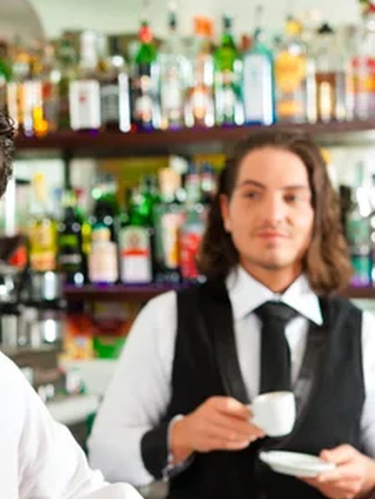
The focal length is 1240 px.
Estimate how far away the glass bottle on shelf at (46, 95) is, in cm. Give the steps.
Opposite edges: (46, 44), (46, 134)
True size ~ 37.8 cm
Size in the image = 134 - 44 = 90 px
Distance = focal length * true size / size in the image = 1240 * 37.8 / 90 = 520.8 cm
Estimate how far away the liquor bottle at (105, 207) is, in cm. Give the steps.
Opposite edges: (111, 181), (109, 238)
True size ~ 24.5 cm
Size in the image = sqrt((111 - 109)**2 + (238 - 181)**2) = 57 px
Distance = focal length * true size / size in the image = 1240 * 24.5 / 57 = 533.0 cm
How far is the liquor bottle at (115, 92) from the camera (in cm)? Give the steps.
Opposite edges: (115, 52), (115, 129)
True size ~ 31.1 cm
Size in the image = 129 - 52 = 77 px
Distance = focal length * true size / size in the image = 1240 * 31.1 / 77 = 500.8 cm
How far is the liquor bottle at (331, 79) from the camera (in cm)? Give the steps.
Opposite edges: (326, 23), (328, 122)
True size ~ 36.8 cm
Size in the image = sqrt((328 - 326)**2 + (122 - 23)**2) = 99 px
Distance = focal length * true size / size in the image = 1240 * 36.8 / 99 = 460.9 cm
